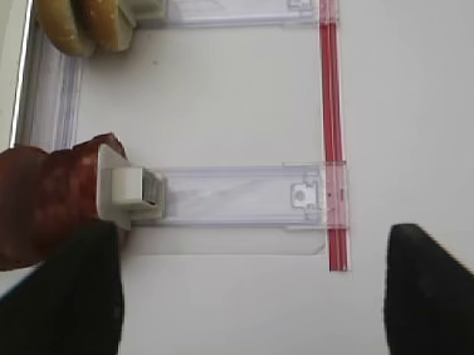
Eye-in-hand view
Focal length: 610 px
(1) Where does the meat patties at pixel x=39, y=202 sit laterally compared with the fingertips?
Solution: 10.7 centimetres left.
(2) Question for the scene: gripper goes 8.4 centimetres ahead in its facing direction — is the meat patties at pixel x=39, y=202 still beyond it? Write 1 for yes and 0 for no.
Solution: 1
